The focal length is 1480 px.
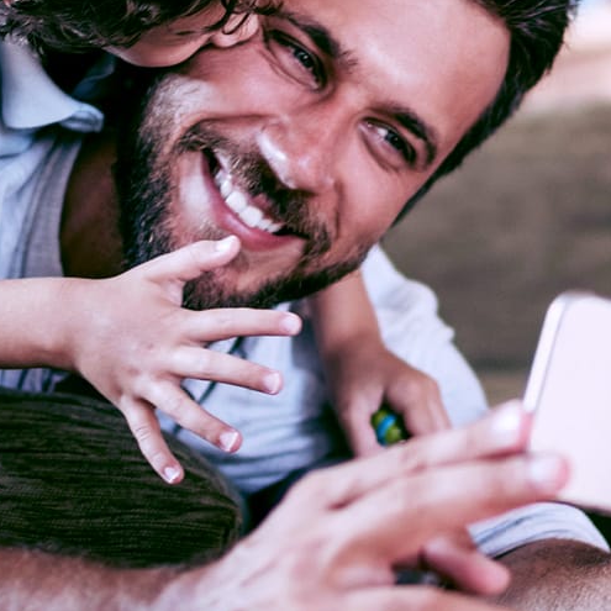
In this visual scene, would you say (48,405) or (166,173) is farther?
(166,173)

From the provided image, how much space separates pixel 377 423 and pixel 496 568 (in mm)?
472

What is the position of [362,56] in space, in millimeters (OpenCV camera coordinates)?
(47, -208, 1236)

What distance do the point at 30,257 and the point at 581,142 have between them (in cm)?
168

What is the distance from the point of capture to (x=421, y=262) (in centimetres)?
259

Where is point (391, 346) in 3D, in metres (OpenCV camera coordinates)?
(0.08, 0.04, 1.42)

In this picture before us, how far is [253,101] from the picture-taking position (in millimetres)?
1220

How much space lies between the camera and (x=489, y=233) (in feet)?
8.62

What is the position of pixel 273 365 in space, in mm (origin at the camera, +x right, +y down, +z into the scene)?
(-29, 54, 1322)

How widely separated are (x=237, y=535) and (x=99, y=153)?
1.33 ft

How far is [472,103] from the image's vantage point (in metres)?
1.34

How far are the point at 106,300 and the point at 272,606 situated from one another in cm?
29

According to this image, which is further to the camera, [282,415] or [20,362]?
[282,415]

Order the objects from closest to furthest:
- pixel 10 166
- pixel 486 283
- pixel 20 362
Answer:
pixel 20 362, pixel 10 166, pixel 486 283

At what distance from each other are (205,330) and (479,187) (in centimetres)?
182

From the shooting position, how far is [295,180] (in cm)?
121

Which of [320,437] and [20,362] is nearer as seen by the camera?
[20,362]

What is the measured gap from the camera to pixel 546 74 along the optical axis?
1.53 metres

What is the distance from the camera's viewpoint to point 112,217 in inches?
51.0

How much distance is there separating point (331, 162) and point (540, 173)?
150 centimetres

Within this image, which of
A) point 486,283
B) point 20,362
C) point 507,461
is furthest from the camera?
point 486,283

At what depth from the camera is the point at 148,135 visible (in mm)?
1244

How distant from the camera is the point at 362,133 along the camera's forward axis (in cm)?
127
